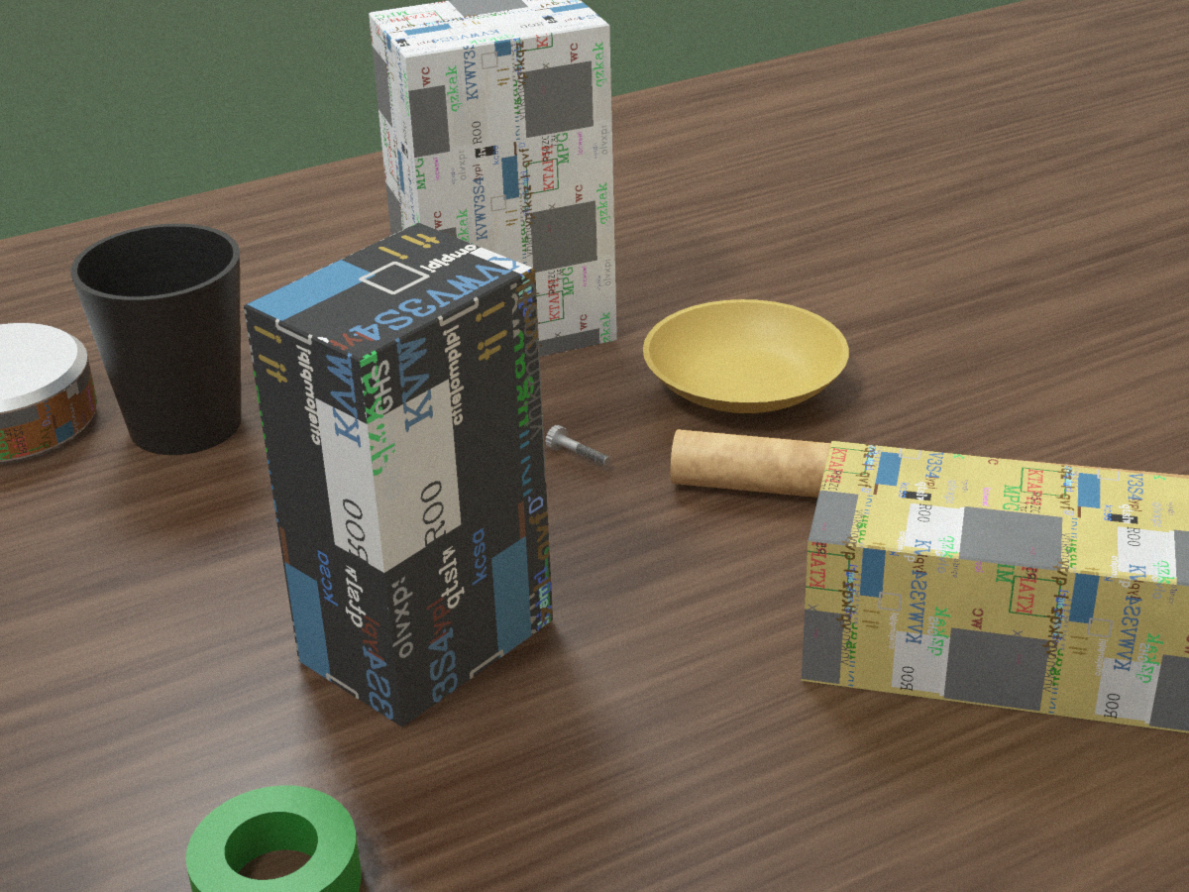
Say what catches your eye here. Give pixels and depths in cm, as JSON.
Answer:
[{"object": "cup", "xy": [167, 335], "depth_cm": 80.1}, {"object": "box", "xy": [406, 464], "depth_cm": 62.6}]

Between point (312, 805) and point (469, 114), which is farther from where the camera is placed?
point (469, 114)

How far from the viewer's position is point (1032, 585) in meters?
0.645

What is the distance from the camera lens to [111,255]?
33.15 inches

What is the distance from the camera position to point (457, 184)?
84.7cm

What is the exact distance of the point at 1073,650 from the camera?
65.7 cm

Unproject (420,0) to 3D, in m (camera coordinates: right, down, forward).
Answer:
(-0.406, -1.041, 4.111)

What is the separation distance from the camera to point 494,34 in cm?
82.5

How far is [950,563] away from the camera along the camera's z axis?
0.648 metres

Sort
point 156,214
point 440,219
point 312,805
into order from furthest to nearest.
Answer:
point 156,214
point 440,219
point 312,805

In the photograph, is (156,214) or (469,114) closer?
(469,114)

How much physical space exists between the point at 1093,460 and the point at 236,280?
0.408 metres

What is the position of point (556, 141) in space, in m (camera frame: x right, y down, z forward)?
(-0.019, -0.148, 0.854)

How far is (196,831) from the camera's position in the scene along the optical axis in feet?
2.003

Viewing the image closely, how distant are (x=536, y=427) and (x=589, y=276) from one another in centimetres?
23.8

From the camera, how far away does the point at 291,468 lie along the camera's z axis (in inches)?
25.63

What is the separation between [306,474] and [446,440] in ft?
0.177

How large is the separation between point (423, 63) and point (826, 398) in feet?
0.836
